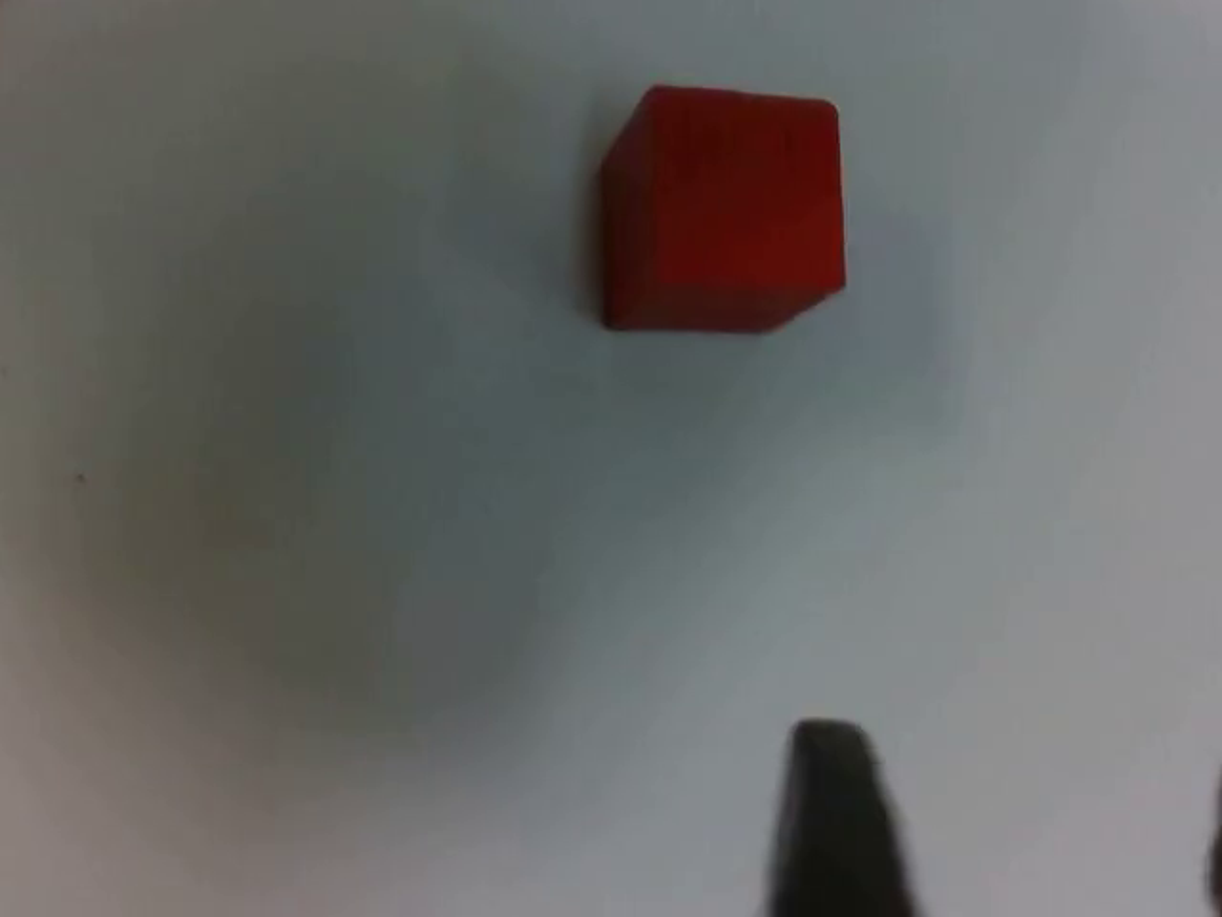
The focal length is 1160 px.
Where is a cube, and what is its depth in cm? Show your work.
Location: (726, 205)
Endpoints: (720, 90), (720, 331)
Size in pixels = 331 − 90 = 241 px
Physical size ≈ 6.5 cm
Depth = focal length × physical size / size in pixels = 1160 × 6.5 / 241 = 31.3 cm
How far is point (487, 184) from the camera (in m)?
0.322
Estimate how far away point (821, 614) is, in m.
0.336
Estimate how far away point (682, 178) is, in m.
0.283
